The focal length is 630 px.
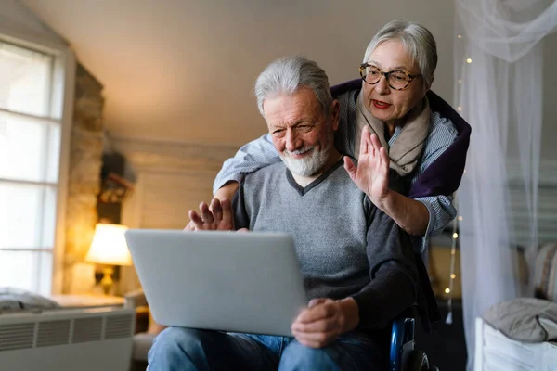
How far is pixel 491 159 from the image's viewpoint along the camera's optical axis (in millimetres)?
3166

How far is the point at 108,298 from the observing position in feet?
14.5

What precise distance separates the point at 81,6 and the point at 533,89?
116 inches

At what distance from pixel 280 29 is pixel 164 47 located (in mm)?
874

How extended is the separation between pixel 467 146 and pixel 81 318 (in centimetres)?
247

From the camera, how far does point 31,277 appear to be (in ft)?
14.4

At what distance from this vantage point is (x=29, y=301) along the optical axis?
3314 mm

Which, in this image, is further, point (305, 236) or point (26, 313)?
point (26, 313)

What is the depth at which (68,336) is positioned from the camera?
3346 mm

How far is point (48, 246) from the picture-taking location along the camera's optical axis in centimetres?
447

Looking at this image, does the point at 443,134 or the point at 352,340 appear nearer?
the point at 352,340

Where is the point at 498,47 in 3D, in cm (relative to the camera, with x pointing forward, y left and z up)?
(297, -103, 64)

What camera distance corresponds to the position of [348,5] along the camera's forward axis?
4.30 m

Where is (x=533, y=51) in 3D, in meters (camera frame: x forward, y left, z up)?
(3.12, -1.25, 0.66)

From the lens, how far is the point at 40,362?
3.20 metres

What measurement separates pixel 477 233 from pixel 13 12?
327 centimetres

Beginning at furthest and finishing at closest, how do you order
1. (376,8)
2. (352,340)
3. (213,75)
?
1. (213,75)
2. (376,8)
3. (352,340)

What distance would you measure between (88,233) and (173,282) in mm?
3653

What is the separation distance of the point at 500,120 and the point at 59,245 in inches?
121

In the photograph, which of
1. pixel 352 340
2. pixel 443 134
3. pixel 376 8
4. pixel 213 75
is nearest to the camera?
pixel 352 340

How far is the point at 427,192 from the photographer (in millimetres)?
1591

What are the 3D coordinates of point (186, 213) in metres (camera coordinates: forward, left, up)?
(5.94, 0.86, -0.27)

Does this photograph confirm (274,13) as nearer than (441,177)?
No
